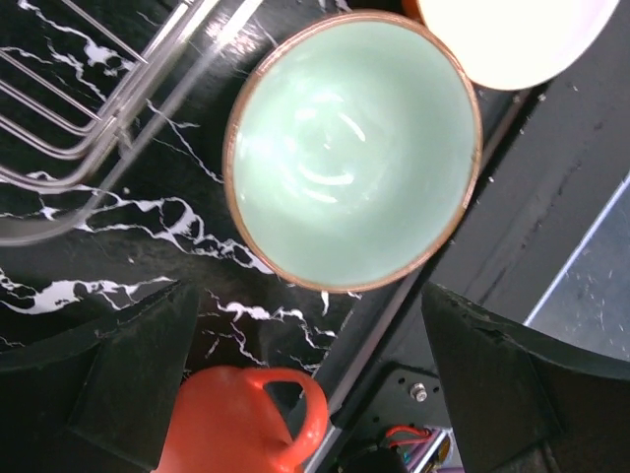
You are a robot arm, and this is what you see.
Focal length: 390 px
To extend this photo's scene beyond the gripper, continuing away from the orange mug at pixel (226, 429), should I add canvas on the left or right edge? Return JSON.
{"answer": "right"}
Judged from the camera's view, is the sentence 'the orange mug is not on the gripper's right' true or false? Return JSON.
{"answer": "true"}
